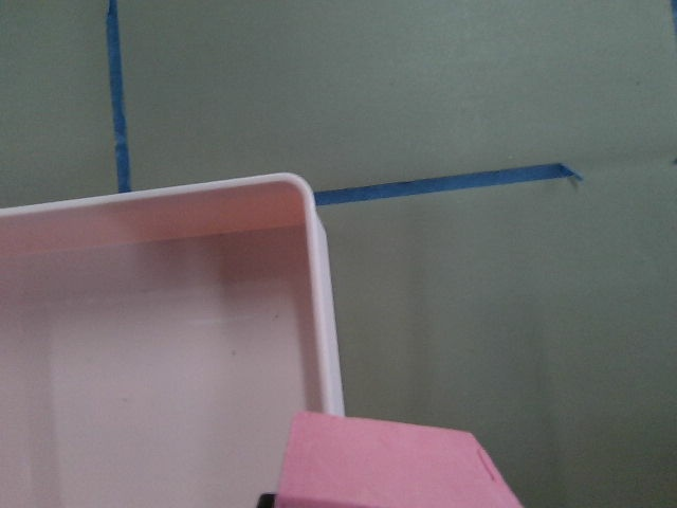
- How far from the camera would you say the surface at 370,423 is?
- ~154 mm.
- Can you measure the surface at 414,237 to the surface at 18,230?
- ~247 mm.
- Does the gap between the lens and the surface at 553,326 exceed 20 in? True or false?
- False.
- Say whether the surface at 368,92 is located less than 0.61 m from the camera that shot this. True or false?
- True.
